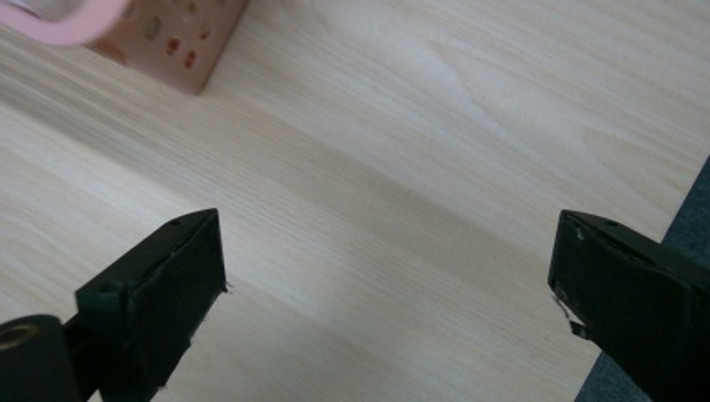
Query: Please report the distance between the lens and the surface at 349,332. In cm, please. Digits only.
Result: 18.2
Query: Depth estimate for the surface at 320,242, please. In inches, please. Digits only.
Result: 7.2
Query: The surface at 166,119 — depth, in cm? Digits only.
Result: 18.7
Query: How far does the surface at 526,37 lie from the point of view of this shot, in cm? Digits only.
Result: 17.8
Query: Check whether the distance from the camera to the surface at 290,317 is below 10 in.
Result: Yes
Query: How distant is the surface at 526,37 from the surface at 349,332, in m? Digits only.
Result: 0.170
